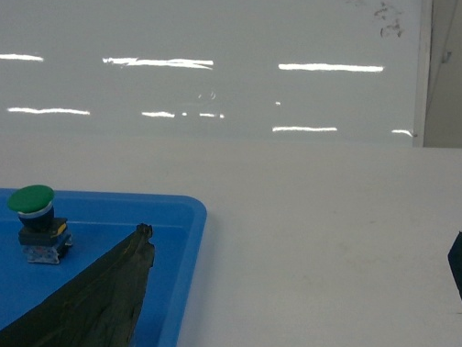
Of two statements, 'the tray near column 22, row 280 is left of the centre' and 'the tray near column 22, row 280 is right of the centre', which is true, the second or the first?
the first
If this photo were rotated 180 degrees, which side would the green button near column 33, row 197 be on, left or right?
right
